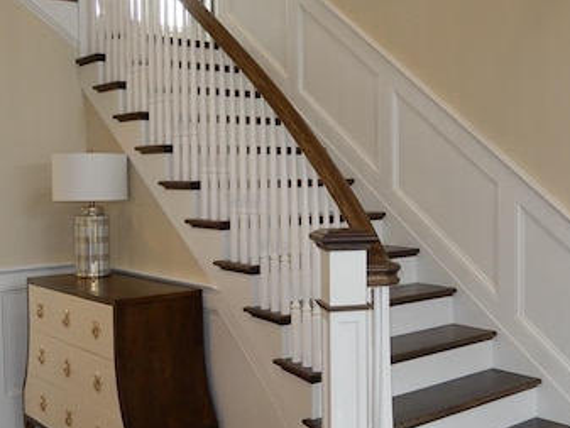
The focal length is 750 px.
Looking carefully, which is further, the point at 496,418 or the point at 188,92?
the point at 188,92

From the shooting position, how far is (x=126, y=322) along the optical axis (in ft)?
11.2

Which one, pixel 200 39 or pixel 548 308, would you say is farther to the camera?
pixel 200 39

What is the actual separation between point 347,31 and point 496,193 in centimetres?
138

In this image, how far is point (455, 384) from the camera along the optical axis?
3297 mm

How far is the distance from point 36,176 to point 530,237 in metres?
2.85

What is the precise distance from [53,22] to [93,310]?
1900 millimetres

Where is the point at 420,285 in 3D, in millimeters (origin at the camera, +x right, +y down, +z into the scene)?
(698, 366, 3833)

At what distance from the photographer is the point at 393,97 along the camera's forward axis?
4022 millimetres

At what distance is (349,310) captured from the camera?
2.30m

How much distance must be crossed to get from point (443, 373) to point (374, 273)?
1.26m

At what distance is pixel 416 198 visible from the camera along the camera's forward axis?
12.8ft

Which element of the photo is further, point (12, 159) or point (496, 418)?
point (12, 159)

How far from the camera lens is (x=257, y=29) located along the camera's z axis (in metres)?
4.90

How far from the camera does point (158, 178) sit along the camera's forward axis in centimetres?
394

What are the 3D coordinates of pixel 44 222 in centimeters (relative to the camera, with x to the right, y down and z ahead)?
(-143, 5, 458)

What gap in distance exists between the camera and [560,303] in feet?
10.7

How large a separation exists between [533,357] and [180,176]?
1908mm

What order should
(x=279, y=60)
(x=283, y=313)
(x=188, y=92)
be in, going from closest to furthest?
(x=283, y=313), (x=188, y=92), (x=279, y=60)

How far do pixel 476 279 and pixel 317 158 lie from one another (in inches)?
46.4

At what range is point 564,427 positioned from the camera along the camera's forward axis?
127 inches

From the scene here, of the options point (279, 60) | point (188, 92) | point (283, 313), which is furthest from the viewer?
point (279, 60)

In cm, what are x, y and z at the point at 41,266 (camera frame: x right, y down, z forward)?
(-144, 31, 455)
